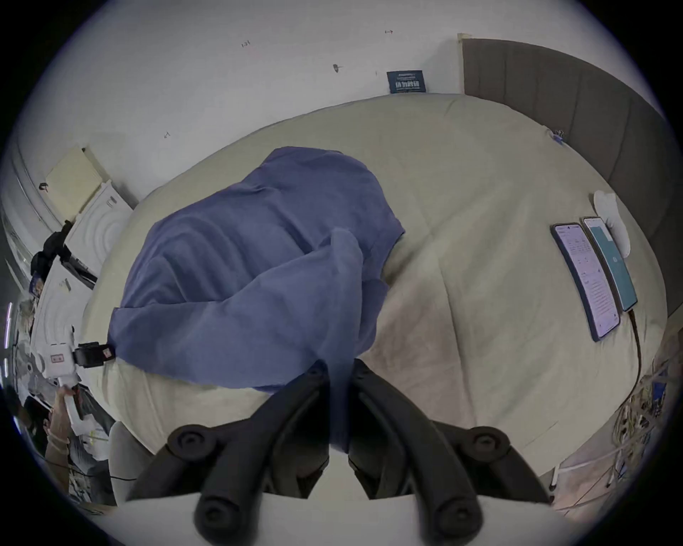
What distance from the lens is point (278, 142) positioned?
1.714ft

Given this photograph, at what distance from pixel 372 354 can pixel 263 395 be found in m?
0.113

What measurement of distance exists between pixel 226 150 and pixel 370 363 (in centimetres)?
102.8

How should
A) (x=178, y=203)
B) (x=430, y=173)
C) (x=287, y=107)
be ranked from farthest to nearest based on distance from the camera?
(x=287, y=107), (x=178, y=203), (x=430, y=173)

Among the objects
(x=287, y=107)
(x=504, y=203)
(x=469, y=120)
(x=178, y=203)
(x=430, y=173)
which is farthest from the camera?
(x=287, y=107)

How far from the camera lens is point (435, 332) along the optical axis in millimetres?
159

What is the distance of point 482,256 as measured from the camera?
0.595ft

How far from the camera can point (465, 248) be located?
7.51 inches

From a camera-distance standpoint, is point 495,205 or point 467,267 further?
point 495,205

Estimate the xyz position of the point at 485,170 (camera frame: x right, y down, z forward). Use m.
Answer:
(0.230, -0.164, 0.242)

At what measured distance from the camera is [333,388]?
85 millimetres

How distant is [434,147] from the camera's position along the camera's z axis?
303 mm

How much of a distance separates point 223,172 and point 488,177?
0.676 metres

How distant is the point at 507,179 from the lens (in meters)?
0.222

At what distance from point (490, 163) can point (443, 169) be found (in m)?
0.099

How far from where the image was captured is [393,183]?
0.879 ft

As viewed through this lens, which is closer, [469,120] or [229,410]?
[229,410]

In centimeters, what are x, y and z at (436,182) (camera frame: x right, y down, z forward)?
(13.6, -13.0, 25.0)

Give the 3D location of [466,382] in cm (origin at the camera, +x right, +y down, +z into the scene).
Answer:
(10.3, 9.0, 13.0)

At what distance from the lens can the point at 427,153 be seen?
29.6 cm

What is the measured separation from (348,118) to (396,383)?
66.5 centimetres

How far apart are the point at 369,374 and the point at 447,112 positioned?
65.8 cm
